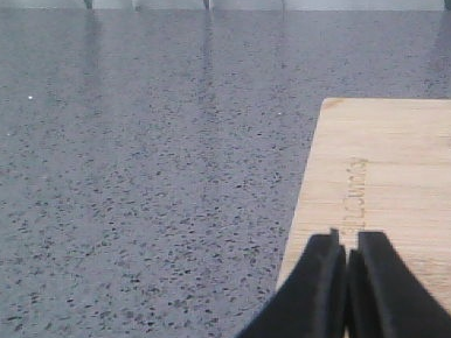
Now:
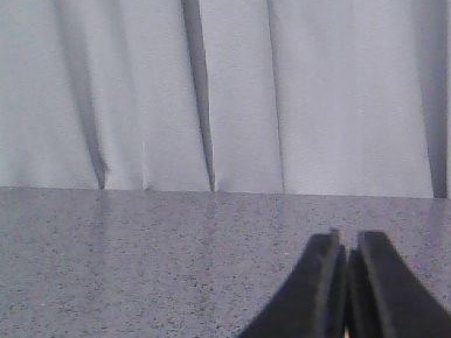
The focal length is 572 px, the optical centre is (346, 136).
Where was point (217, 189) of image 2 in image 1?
[212, 6]
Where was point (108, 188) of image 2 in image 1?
[95, 7]
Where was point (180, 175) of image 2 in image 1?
out of view
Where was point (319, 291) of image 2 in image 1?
on the gripper
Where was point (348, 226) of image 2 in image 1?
[354, 34]
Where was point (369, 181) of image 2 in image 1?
out of view
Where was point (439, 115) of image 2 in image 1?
out of view
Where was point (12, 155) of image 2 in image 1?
out of view
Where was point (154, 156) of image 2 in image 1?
out of view
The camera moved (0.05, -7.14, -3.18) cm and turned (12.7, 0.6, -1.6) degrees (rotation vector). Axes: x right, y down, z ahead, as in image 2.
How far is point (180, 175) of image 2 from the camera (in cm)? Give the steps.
In image 1: out of view, so can't triangulate
Estimated depth ≈ 71.7 cm
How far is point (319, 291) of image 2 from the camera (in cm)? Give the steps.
In image 1: it moves with the camera, so can't triangulate
Estimated depth ≈ 9.2 cm
